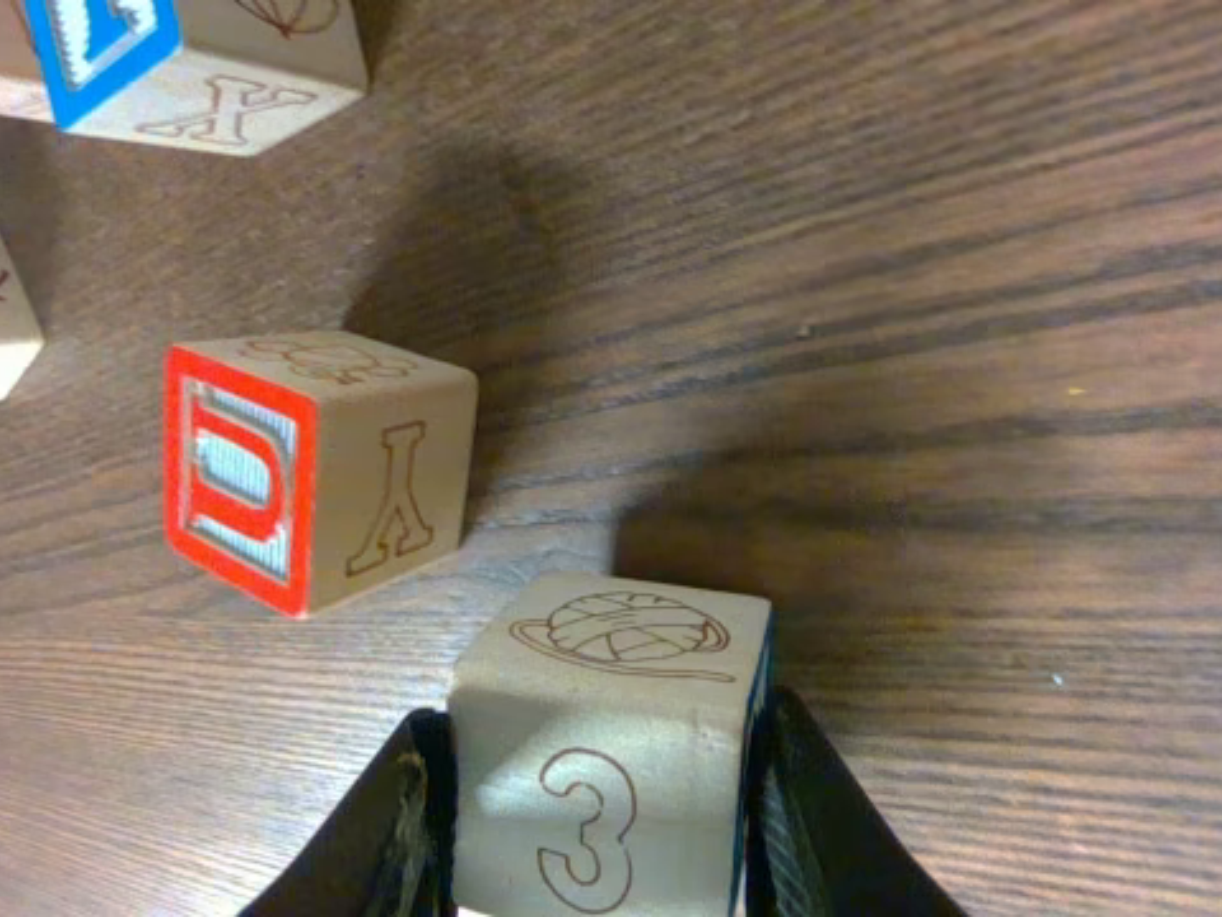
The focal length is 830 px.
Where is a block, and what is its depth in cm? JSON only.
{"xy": [316, 419], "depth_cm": 9.6}
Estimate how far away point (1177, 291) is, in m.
0.075
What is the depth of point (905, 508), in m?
0.091
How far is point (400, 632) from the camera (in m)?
0.138
